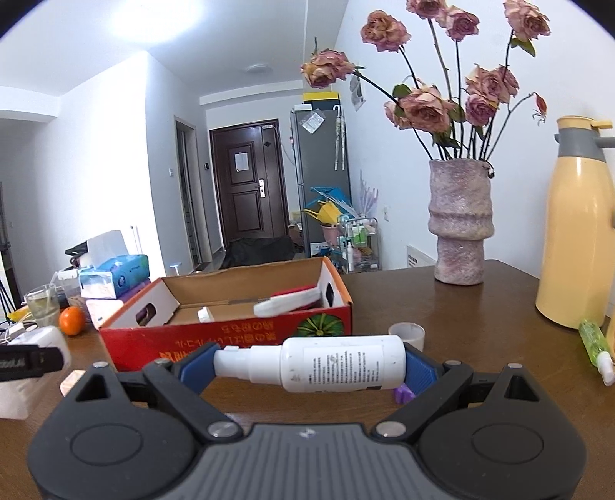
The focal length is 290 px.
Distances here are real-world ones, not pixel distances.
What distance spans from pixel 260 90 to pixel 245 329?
15.307 feet

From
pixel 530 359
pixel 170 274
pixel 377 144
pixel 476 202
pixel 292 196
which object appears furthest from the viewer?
pixel 292 196

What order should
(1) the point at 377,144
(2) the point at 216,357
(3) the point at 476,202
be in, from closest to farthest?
1. (2) the point at 216,357
2. (3) the point at 476,202
3. (1) the point at 377,144

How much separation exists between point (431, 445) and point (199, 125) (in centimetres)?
481.4

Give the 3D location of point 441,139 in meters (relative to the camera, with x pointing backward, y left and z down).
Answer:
(-0.413, -0.225, -0.237)

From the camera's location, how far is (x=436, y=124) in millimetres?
326

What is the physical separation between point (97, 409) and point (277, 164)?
15.743ft

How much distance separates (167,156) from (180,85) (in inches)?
49.72

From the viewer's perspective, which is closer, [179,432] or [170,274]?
[179,432]

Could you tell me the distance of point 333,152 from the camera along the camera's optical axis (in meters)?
2.83

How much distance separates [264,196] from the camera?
4.58 metres

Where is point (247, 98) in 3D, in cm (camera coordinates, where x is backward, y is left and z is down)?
(-397.1, 102.2, -294.4)

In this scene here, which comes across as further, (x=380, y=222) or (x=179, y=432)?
(x=380, y=222)

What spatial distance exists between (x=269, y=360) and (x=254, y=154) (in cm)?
480.4

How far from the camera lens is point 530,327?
323mm

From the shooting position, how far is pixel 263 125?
421.7 cm

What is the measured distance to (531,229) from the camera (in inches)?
21.98

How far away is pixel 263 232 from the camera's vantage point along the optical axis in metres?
4.75

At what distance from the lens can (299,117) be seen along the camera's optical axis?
2.69 m

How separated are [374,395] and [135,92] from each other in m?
3.24

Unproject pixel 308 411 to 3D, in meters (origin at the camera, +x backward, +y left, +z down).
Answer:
(-0.254, 0.001, 0.129)

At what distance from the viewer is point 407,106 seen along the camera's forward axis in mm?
329

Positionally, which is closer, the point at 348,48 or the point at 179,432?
the point at 179,432
